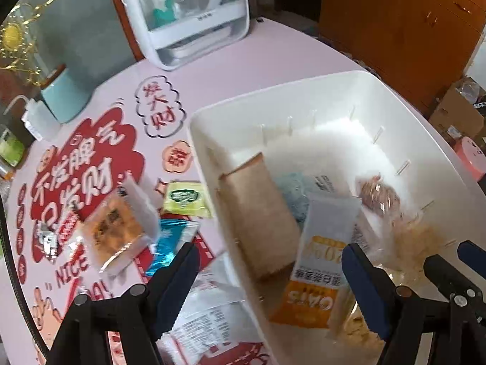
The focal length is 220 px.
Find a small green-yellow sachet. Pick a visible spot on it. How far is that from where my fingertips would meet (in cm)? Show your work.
Where the fingertips would meet: at (267, 246), depth ≈ 13.1 cm
Small green-yellow sachet: at (186, 198), depth ≈ 24.9 cm
Ahead = object depth - fingertip depth = 24.9 - 13.1 = 11.8 cm
Right of the fingertips ≈ -9.7 cm
Down from the fingertips ≈ -2.3 cm
Straight-line distance = sqrt(ahead^2 + right^2 + down^2) = sqrt(11.8^2 + (-9.7)^2 + (-2.3)^2) = 15.4 cm
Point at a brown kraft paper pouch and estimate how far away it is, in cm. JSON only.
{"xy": [259, 218], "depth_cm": 20.9}
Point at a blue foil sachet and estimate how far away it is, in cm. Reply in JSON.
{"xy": [170, 246], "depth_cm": 21.2}
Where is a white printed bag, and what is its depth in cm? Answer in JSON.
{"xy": [213, 317], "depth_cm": 15.6}
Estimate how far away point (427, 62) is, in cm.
106.7
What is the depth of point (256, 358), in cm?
18.1
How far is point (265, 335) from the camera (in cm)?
12.6
